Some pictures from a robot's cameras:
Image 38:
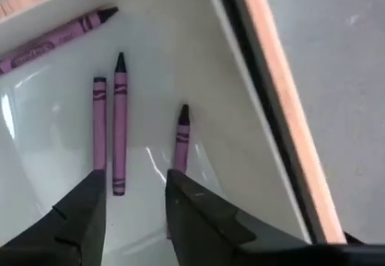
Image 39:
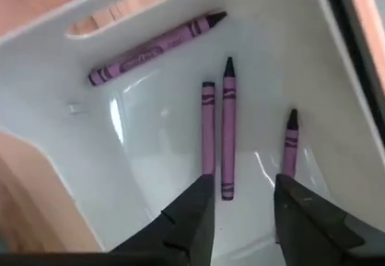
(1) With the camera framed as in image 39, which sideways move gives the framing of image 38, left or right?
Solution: right
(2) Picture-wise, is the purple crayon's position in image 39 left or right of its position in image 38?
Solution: right
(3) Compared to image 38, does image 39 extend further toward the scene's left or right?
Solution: left
